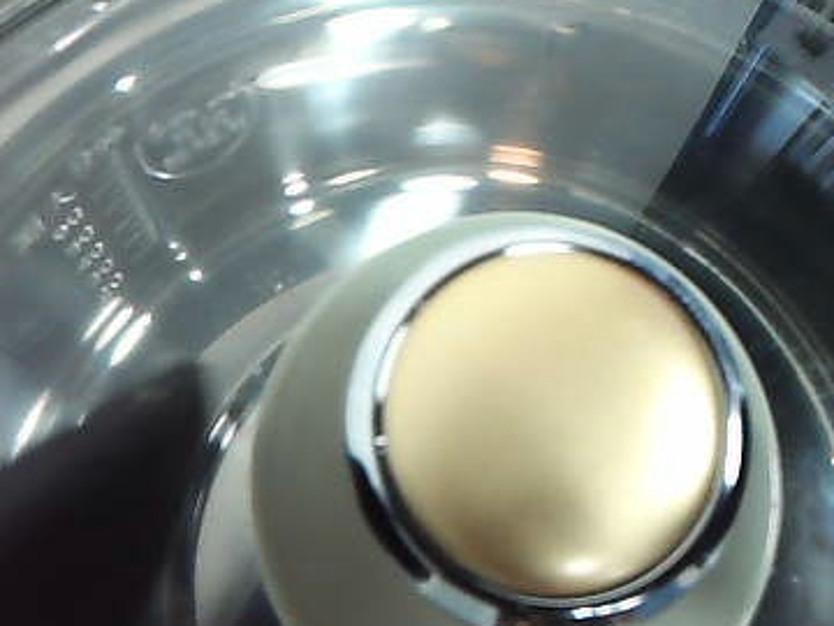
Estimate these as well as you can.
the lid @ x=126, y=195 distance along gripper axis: 75 mm
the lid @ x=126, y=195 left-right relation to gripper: Left
